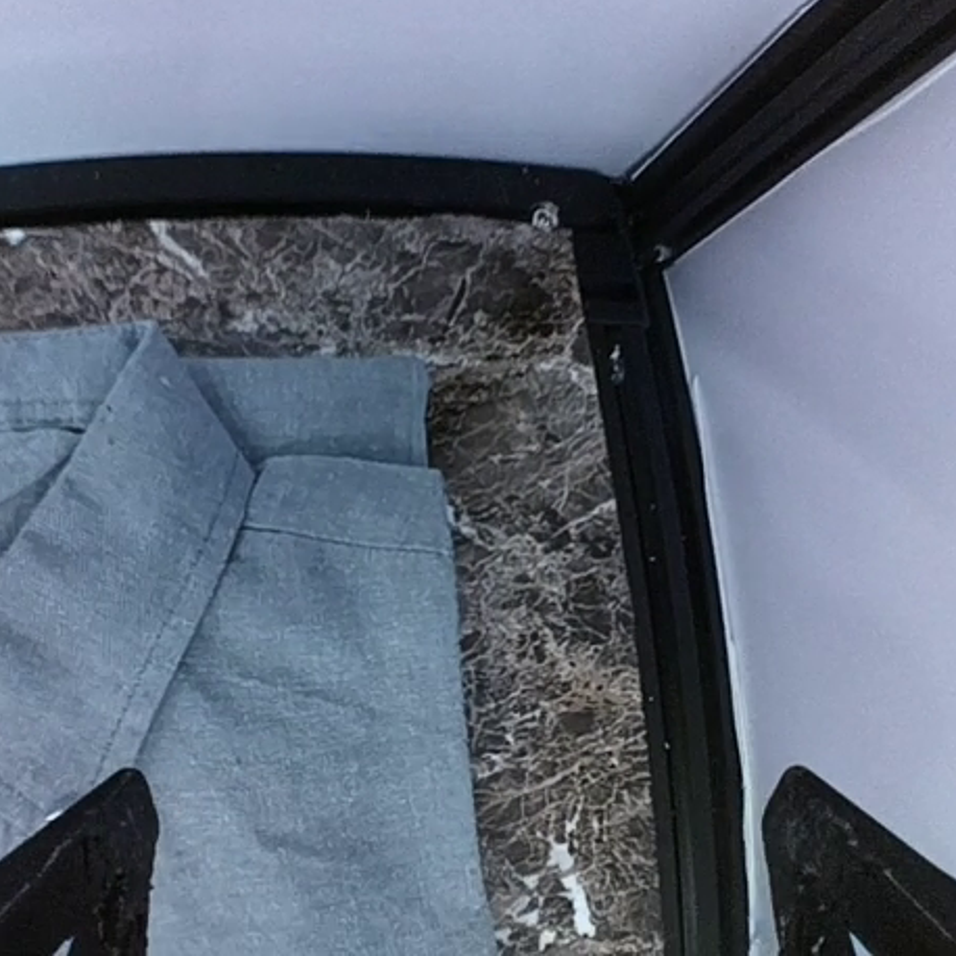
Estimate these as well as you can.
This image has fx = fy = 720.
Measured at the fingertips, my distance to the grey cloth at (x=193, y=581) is 9 centimeters.
